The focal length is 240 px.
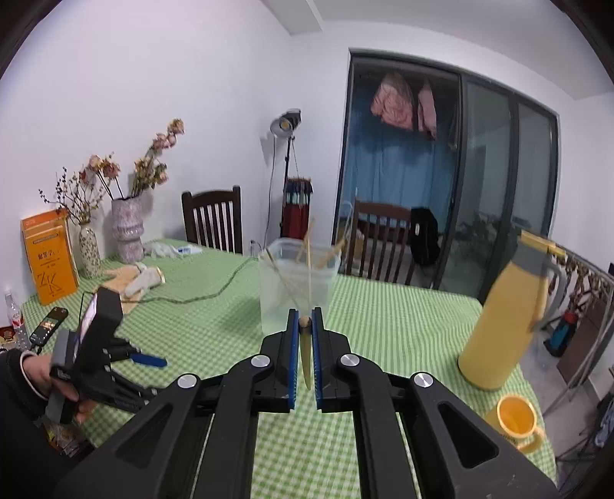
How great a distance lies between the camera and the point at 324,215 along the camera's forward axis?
83.89 inches

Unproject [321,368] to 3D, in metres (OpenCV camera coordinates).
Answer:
(0.006, 0.041, 0.079)

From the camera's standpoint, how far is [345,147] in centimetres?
204.7

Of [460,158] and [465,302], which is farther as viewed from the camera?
[460,158]

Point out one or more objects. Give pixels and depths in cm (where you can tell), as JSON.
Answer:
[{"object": "tub", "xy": [297, 288], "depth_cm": 43.0}, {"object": "orange book", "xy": [48, 260]}, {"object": "single chopstick", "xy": [306, 356]}]

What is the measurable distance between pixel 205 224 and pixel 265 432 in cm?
101.7

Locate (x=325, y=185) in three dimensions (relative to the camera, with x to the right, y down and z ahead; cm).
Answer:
(18.4, -60.9, 203.4)

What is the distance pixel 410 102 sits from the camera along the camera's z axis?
7.164 ft

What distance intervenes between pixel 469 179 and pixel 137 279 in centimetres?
245.8

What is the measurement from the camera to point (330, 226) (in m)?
2.18

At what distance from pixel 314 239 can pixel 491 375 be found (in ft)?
6.41

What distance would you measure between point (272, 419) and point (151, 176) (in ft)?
2.91

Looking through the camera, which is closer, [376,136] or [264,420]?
[264,420]

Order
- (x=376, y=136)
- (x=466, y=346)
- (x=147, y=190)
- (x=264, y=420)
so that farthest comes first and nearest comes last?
(x=376, y=136) > (x=147, y=190) > (x=466, y=346) > (x=264, y=420)

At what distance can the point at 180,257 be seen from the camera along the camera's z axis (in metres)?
0.82

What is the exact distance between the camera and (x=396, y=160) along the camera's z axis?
9.505 feet

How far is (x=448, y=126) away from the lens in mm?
2334

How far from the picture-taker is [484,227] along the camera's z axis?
1.83 m
